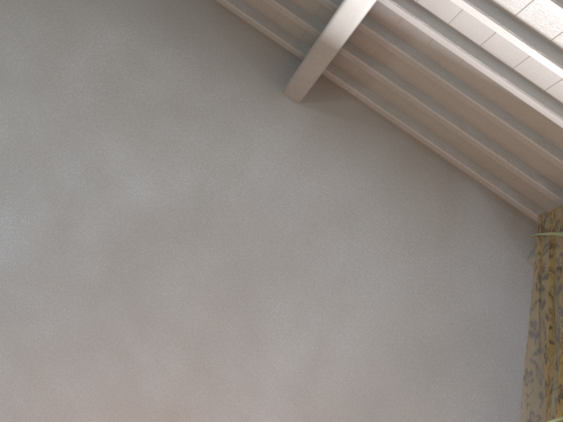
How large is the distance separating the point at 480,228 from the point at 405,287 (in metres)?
0.67

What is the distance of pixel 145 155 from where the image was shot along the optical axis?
657cm

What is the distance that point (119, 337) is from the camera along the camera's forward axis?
6340 millimetres

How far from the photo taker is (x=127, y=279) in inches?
253

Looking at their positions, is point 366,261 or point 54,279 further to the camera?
point 366,261

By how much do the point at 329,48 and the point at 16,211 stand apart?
7.34 ft

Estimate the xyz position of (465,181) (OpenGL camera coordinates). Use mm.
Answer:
(1241, 198, -6961)

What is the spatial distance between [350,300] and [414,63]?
5.52ft

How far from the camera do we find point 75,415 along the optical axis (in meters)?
6.20

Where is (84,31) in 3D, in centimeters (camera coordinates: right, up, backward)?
(-130, 119, -664)

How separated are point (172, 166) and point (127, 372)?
1.37 m

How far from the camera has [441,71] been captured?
583cm

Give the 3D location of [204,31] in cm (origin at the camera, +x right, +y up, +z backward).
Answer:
(-52, 121, -679)

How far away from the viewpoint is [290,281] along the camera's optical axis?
6613 mm

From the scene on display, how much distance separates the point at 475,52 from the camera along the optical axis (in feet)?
17.8

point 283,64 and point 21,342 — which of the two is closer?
point 21,342

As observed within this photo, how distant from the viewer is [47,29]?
21.6 feet

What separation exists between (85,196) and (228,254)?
3.27ft

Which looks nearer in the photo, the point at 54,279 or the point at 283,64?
the point at 54,279

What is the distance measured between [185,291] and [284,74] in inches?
63.7

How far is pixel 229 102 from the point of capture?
22.1ft
